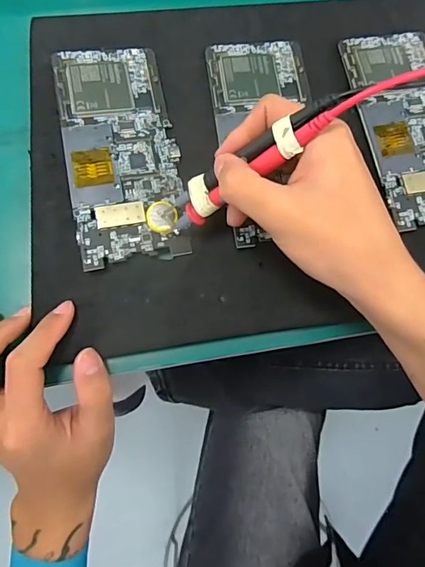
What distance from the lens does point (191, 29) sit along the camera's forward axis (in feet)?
1.037

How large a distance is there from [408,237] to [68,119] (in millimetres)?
238

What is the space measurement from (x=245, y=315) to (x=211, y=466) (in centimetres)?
26.9

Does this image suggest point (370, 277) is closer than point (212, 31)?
Yes

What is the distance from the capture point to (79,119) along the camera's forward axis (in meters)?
0.289

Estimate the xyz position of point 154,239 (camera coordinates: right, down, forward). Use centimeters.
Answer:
(-3.6, -2.9, 28.7)

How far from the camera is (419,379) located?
0.260m

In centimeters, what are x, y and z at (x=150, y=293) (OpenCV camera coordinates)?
(-3.8, 0.5, 28.6)

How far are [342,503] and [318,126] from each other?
95.7 cm

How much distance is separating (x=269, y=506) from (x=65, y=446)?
248 mm

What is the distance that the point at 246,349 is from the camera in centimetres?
29.4

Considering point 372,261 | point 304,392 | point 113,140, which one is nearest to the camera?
point 372,261

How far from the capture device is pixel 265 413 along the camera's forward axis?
48.7cm

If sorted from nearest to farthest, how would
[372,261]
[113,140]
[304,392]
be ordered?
[372,261] → [113,140] → [304,392]

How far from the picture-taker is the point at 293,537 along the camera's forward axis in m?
0.461

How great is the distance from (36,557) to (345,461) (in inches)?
31.90

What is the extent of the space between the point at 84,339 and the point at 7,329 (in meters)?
0.044

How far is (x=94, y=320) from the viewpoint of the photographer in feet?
0.925

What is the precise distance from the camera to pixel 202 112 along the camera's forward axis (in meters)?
0.308

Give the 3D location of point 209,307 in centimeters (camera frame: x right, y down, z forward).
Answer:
(-0.1, 1.3, 28.7)

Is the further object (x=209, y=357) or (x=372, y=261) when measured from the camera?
(x=209, y=357)

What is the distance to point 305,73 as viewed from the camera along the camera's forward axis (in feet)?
1.026

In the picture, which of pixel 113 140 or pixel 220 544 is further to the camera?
pixel 220 544
